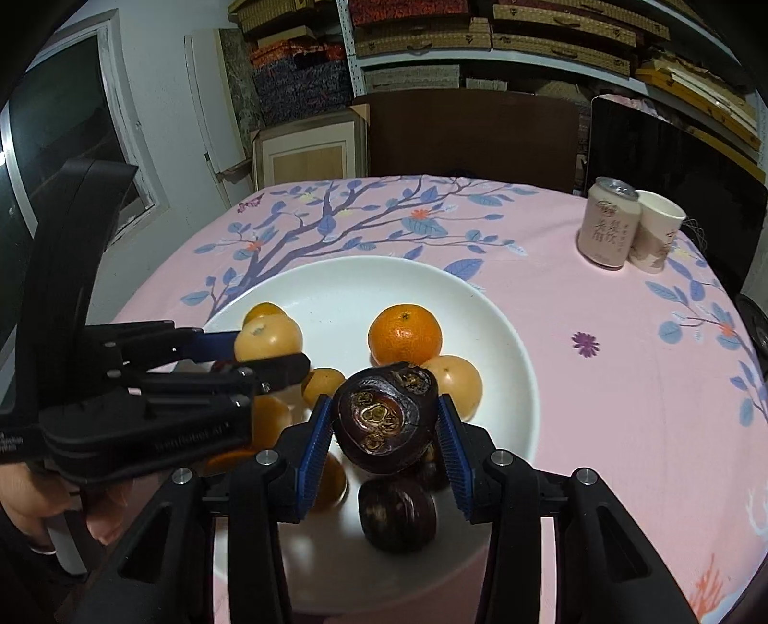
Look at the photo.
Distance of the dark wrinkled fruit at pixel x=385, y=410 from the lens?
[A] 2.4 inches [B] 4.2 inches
B
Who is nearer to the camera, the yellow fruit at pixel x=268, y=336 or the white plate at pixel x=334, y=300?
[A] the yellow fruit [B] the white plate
A
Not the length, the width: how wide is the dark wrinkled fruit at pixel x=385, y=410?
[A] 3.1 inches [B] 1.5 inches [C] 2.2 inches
B
